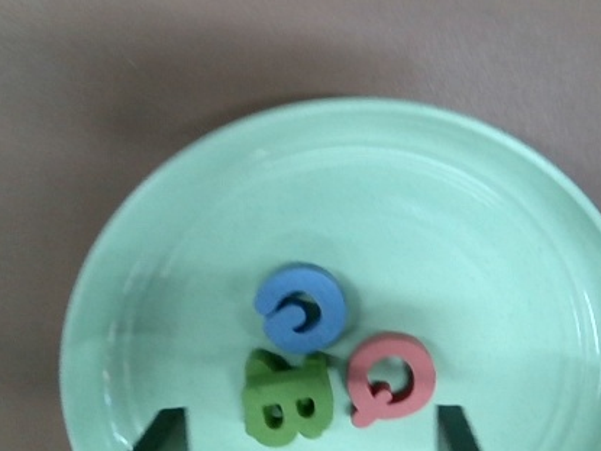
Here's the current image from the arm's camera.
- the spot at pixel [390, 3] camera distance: 18.3 cm
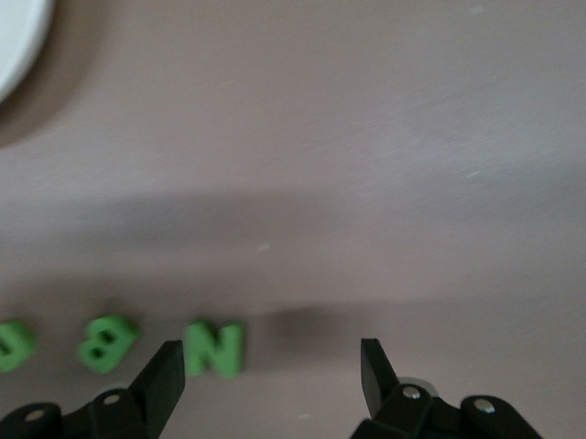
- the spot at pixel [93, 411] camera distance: 10.2 cm
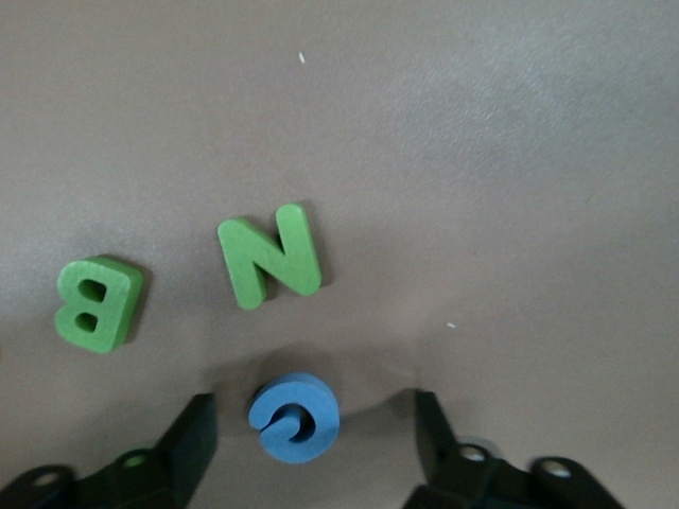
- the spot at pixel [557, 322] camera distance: 14.7 cm
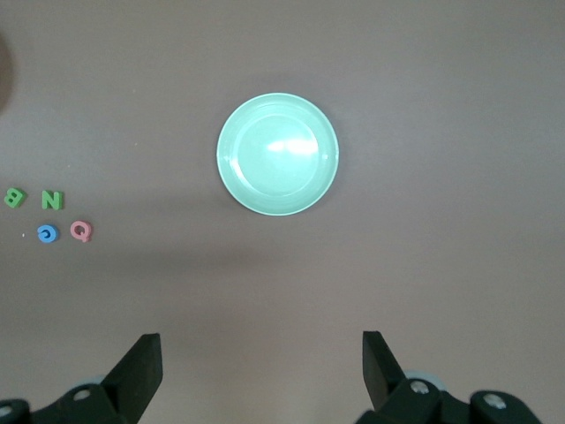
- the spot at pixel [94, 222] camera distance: 59.7 cm
